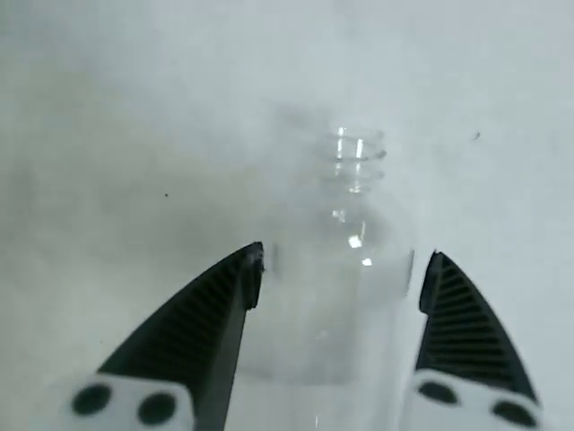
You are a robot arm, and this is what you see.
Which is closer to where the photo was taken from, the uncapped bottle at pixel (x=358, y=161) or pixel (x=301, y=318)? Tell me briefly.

Closer: the uncapped bottle at pixel (x=358, y=161)

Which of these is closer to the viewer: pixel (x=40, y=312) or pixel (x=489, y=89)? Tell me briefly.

Going with pixel (x=489, y=89).

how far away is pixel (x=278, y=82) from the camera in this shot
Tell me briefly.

Somewhere near 125 mm.

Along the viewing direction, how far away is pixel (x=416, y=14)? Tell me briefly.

Somewhere near 118 mm.

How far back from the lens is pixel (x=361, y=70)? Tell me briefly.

Looks like 123 mm.

